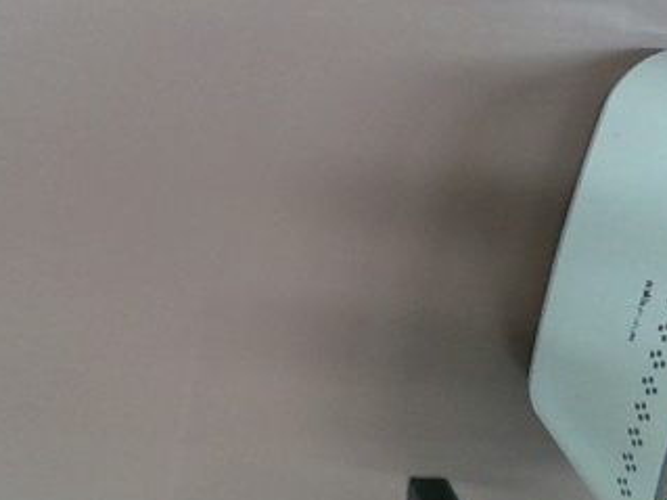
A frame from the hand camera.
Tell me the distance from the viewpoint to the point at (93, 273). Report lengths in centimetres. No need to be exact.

49

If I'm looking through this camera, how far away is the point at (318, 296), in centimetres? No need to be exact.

51

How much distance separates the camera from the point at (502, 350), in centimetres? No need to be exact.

54

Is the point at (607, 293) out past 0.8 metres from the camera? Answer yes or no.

No.

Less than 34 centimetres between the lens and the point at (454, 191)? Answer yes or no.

No.

